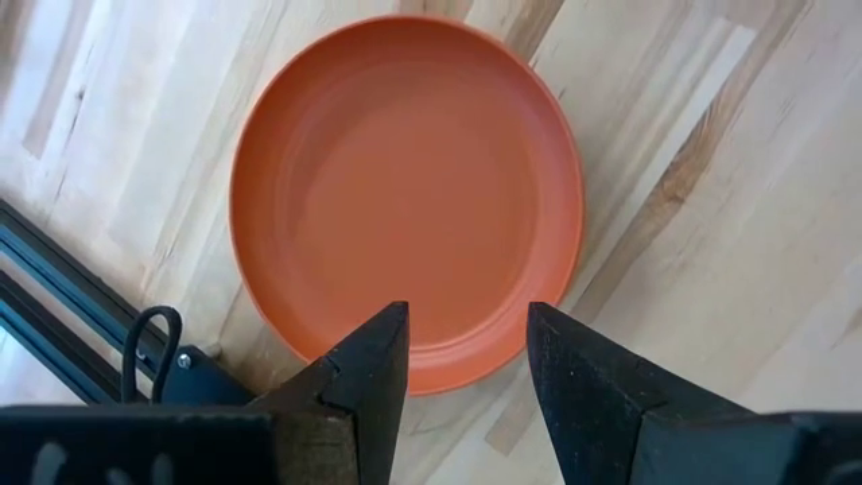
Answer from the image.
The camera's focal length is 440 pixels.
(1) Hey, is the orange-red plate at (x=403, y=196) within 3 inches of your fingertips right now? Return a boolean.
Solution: False
